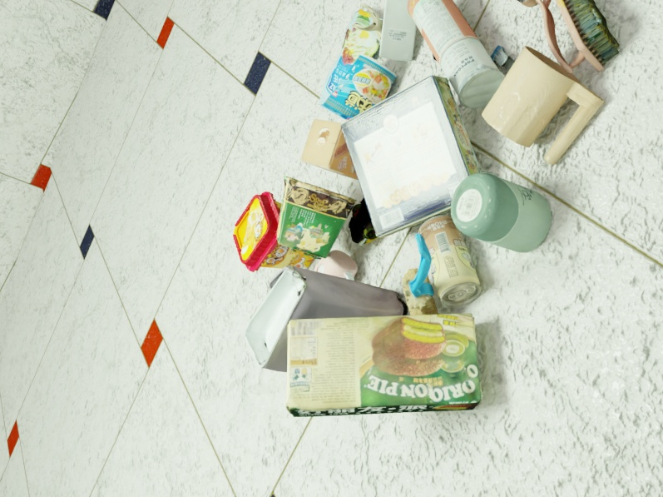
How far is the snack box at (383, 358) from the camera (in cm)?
96.5
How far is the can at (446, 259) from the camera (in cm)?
103.6
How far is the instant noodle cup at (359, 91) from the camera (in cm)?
127.7
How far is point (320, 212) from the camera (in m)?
1.157
